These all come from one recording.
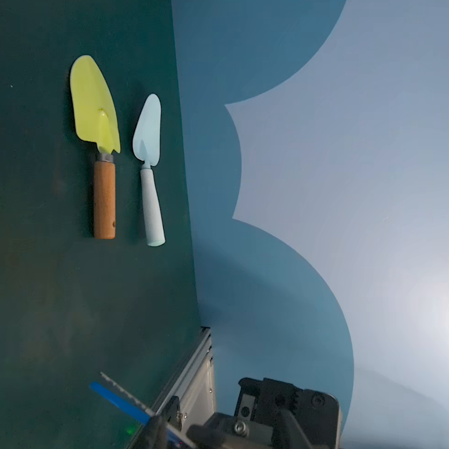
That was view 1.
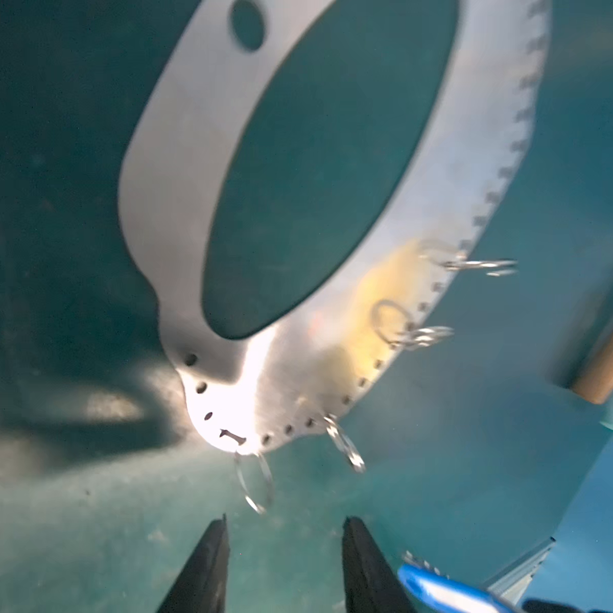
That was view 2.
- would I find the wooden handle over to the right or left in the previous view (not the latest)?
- left
